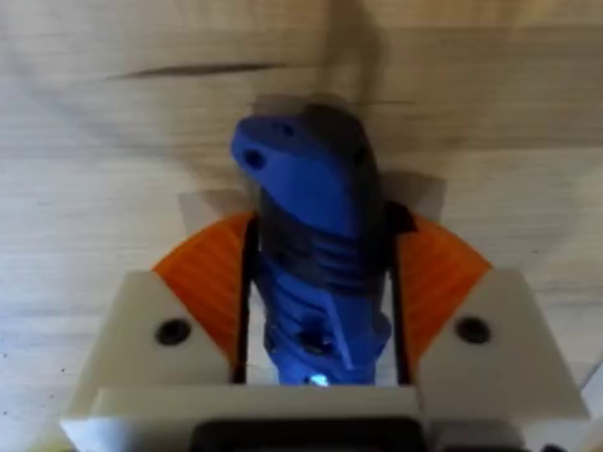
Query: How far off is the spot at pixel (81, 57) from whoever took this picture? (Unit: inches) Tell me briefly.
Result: From the lens, the spot at pixel (81, 57) is about 6.2 in away.
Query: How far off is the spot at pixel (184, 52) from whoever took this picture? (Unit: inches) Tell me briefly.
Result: From the lens, the spot at pixel (184, 52) is about 6.2 in away.
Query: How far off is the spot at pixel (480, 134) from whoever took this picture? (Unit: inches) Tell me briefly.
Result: From the lens, the spot at pixel (480, 134) is about 7.0 in away.
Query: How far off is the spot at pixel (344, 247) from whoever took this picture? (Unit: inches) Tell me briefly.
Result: From the lens, the spot at pixel (344, 247) is about 6.8 in away.
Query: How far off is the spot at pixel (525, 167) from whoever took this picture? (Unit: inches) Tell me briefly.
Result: From the lens, the spot at pixel (525, 167) is about 7.4 in away.
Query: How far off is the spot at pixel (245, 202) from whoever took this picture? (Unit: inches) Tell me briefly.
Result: From the lens, the spot at pixel (245, 202) is about 7.6 in away.
